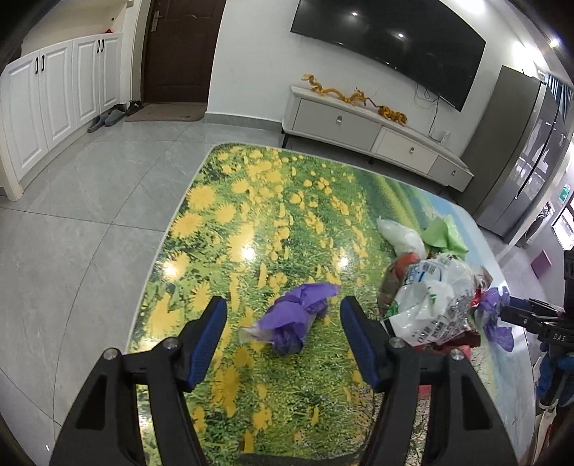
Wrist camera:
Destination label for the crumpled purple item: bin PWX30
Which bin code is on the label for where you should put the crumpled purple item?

Bin PWX30

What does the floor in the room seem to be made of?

It seems to be made of shiny grey tiles.

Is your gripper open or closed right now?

My gripper is open.

The glossy table located at [250, 214]: more than 10 centimeters from the lens or not? Return a boolean.

True

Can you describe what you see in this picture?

I see a glossy table with a yellow flower pattern, a crumpled purple item between my gripper's fingers, a pile of crumpled wrappers to the right, and a room with a TV and cabinets behind.

